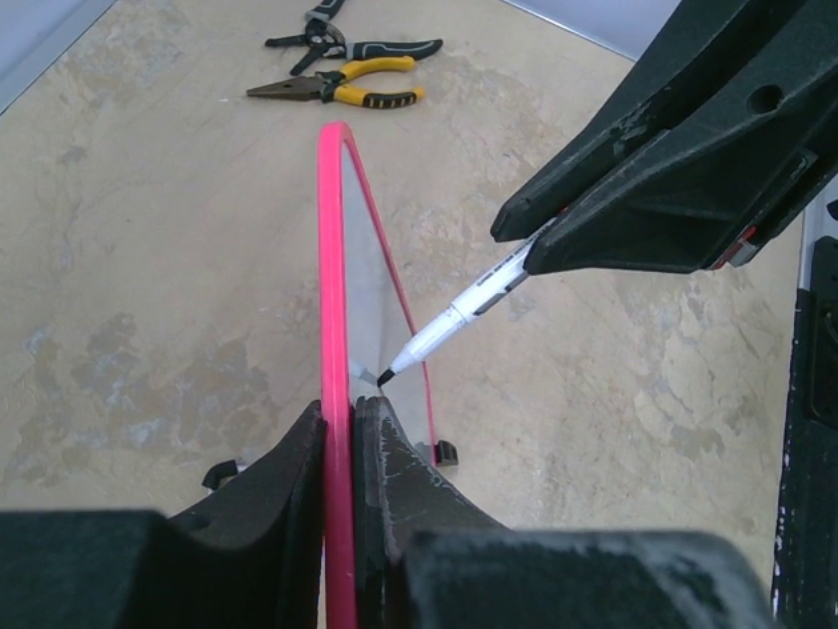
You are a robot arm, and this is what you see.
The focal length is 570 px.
### What left-right shift would put the TCP in line with the marker at pixel <501, 279>? Tell me briefly.
From here, 4.6 cm to the right.

